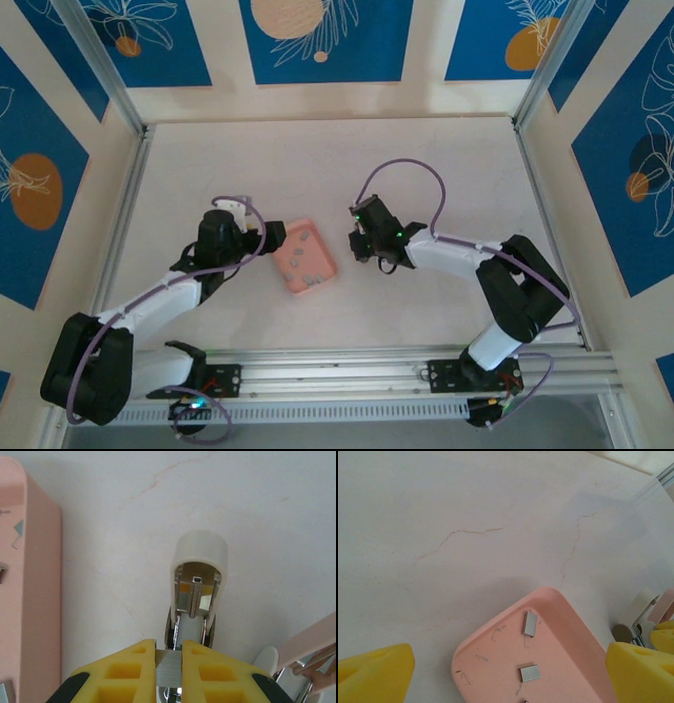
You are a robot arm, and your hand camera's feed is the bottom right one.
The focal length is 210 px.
Which way should I jog the tool to line it up with the pink tray @ (571, 627), left or right?
Answer: Right.
How far past the fingertips, in the pointing direction, is the pink tray @ (571, 627)? Measure in mm.
Answer: ~104 millimetres.
